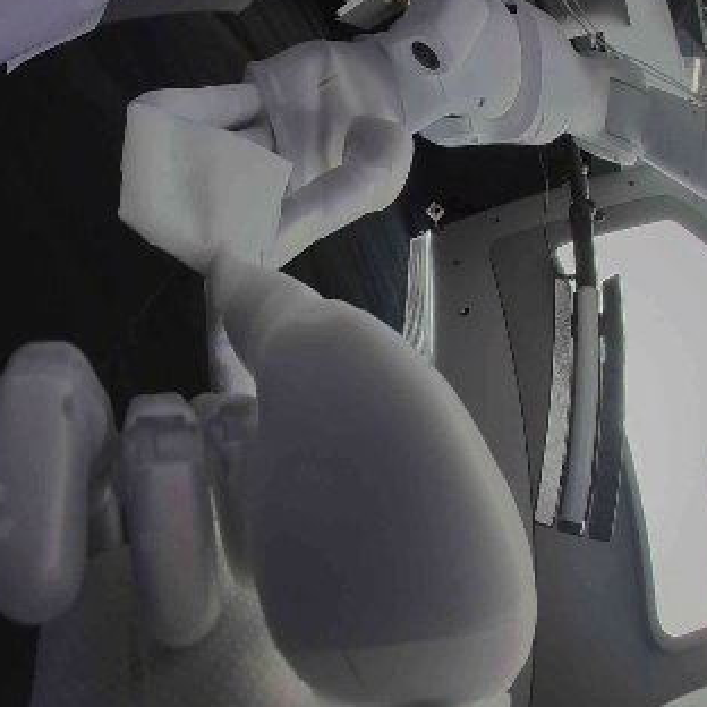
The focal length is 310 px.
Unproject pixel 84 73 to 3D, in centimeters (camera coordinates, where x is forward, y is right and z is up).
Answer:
(40.9, -58.6, 54.4)

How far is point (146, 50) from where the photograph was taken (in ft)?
1.88

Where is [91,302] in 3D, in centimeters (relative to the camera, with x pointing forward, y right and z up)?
(42.9, -48.3, 8.3)

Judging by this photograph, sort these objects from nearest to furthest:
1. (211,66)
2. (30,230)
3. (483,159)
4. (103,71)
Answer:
(30,230)
(103,71)
(211,66)
(483,159)

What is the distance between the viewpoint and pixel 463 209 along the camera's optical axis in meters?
2.94

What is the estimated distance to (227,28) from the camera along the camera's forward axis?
920 millimetres

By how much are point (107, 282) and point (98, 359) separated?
0.13 meters

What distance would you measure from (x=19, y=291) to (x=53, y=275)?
0.07 meters

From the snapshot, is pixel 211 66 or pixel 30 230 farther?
pixel 211 66

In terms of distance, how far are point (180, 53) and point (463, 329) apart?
6.722 feet

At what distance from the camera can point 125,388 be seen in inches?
18.67

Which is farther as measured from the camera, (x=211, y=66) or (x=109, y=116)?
(x=211, y=66)

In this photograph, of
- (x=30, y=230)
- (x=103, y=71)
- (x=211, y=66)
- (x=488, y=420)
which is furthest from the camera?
(x=488, y=420)

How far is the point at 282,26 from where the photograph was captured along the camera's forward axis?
137.4cm

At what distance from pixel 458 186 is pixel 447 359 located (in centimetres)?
160.9

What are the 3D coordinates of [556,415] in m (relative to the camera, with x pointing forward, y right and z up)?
(0.465, 0.348, -0.080)

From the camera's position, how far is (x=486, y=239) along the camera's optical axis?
2.63 meters

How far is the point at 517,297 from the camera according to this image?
2083 mm

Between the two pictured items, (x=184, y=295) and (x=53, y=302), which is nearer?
(x=53, y=302)

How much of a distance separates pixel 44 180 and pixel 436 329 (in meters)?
2.26

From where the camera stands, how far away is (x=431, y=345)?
2.19 m

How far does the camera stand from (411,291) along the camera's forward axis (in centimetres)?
262.0

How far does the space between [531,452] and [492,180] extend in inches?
86.32
